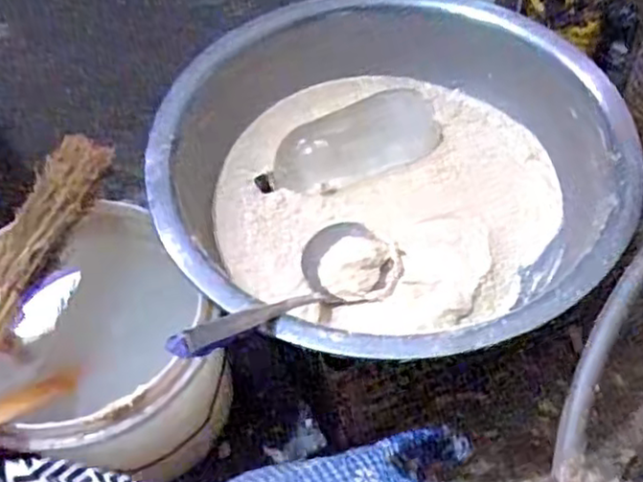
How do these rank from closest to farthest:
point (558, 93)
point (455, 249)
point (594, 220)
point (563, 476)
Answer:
1. point (563, 476)
2. point (594, 220)
3. point (455, 249)
4. point (558, 93)

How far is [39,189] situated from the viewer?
744mm

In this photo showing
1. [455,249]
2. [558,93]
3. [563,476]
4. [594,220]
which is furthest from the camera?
[558,93]

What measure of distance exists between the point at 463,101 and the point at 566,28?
16.11 inches

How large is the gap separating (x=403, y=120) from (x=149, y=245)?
0.358m

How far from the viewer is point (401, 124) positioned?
89.7 cm

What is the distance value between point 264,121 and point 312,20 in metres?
0.147

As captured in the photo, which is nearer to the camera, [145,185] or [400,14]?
[145,185]

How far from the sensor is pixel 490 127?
3.002 feet

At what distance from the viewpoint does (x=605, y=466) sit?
43.3cm

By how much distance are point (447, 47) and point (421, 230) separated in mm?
305

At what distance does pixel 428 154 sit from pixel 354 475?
520 millimetres

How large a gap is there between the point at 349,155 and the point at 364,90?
11.5cm

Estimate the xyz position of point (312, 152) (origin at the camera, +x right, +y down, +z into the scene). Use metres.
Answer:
(-0.009, -0.110, 0.874)

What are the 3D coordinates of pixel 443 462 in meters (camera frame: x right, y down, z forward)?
(0.105, 0.191, 0.585)

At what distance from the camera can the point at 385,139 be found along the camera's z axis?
0.893 metres

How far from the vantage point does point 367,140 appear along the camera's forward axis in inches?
34.88

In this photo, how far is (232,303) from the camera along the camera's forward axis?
659 mm

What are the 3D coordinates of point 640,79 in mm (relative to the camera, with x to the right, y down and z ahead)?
(582, -297, 1210)

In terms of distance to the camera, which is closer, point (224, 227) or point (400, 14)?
point (224, 227)

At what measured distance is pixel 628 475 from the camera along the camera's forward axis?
0.427 m

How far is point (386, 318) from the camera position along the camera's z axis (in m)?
0.760
